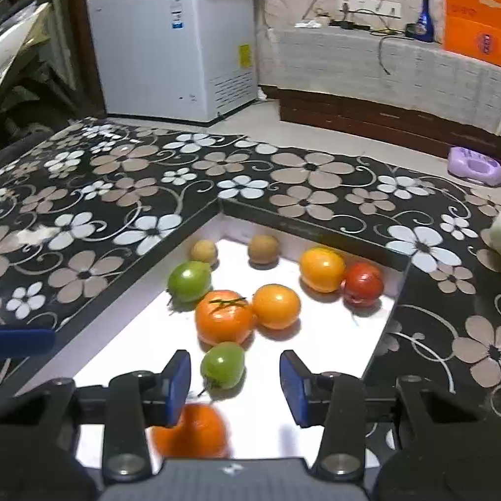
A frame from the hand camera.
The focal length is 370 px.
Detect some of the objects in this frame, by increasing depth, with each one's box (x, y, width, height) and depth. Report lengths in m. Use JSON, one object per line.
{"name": "green tomato", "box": [200, 342, 45, 47], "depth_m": 0.211}
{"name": "orange tomato", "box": [195, 290, 59, 55], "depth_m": 0.232}
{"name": "orange tomato", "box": [252, 284, 49, 46], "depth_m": 0.241}
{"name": "red tomato", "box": [343, 262, 41, 45], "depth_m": 0.251}
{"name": "orange tomato", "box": [300, 247, 46, 46], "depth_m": 0.264}
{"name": "green tomato", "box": [167, 261, 44, 42], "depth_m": 0.270}
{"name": "small brown fruit", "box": [248, 234, 32, 32], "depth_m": 0.300}
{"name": "small brown fruit", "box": [190, 239, 28, 27], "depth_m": 0.301}

